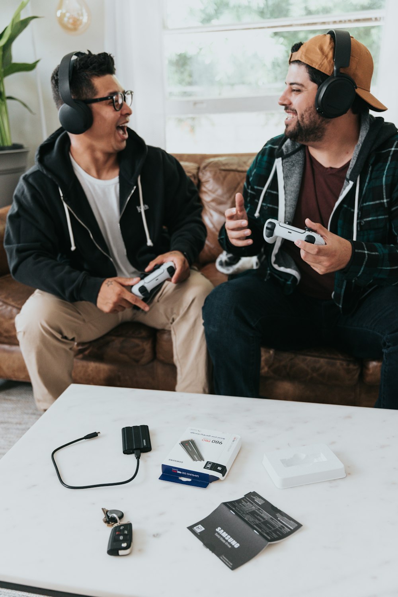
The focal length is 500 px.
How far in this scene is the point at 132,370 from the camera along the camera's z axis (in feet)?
5.88

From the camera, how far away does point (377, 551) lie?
2.41 ft

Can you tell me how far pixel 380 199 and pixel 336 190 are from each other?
15 centimetres

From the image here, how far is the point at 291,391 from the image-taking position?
1.65 meters

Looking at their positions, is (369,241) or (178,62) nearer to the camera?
(369,241)

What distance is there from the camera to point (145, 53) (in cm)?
262

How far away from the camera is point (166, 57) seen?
280 centimetres

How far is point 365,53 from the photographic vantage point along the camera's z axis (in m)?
1.43

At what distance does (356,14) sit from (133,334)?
79.2 inches

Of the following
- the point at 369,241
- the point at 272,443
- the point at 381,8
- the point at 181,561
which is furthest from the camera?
the point at 381,8

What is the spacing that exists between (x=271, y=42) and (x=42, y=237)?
1.75 m

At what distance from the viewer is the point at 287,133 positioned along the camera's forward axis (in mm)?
1547

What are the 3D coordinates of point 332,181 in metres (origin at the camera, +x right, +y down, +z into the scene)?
(0.42, -0.37, 1.58)

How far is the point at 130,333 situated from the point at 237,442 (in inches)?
33.3

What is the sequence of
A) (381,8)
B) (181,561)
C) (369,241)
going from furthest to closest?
(381,8), (369,241), (181,561)

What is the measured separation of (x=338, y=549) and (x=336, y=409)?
1.37 ft

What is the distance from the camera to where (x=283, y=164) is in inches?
64.0

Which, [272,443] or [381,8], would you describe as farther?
[381,8]

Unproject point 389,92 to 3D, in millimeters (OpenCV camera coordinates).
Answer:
(925, -999, 2424)

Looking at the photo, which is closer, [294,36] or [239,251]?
[239,251]

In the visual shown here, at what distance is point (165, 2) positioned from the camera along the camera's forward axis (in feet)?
8.89

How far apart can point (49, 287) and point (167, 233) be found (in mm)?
537

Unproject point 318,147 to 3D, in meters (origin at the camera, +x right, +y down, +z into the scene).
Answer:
(0.38, -0.48, 1.58)
